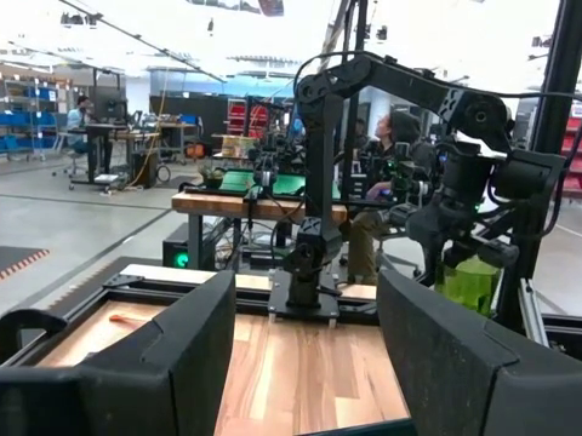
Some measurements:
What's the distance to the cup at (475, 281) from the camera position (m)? 0.58 m
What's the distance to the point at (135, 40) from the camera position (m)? 5.18 m
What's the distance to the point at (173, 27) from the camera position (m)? 5.06 m
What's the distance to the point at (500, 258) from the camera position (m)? 0.52 m
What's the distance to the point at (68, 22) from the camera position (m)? 5.05 m
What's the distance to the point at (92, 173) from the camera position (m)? 5.34 m
